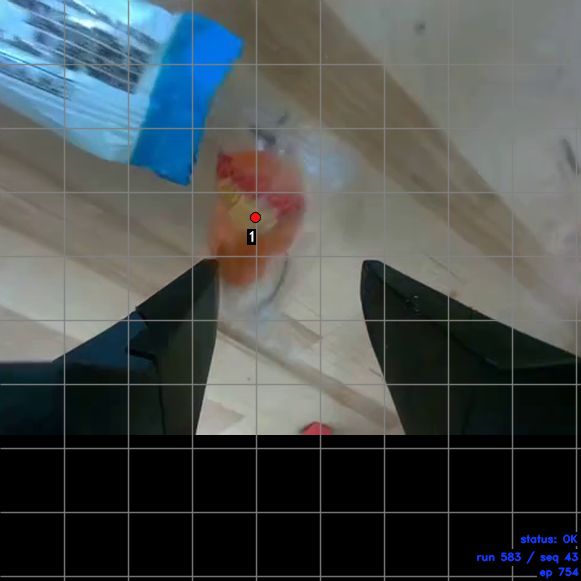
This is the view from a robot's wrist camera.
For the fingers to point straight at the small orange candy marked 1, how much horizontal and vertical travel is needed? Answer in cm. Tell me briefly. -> The move is 1.3 cm left and 1.7 cm up.
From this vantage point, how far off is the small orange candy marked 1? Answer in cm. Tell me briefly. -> About 10.9 cm from the camera.
